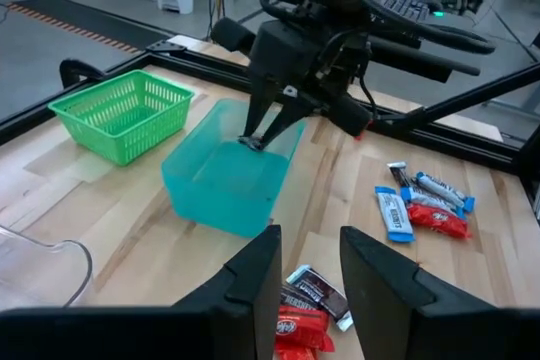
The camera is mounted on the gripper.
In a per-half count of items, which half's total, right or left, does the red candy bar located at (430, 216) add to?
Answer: Right
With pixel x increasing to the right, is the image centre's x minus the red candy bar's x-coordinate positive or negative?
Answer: Negative
